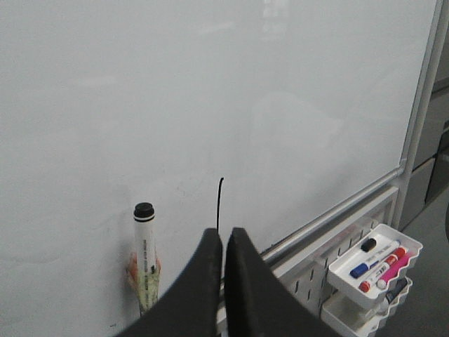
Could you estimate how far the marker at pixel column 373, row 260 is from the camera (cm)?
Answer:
Roughly 62.2 centimetres
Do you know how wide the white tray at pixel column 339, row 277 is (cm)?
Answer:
Roughly 9.6 centimetres
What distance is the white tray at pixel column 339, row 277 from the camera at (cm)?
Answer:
Roughly 57.3 centimetres
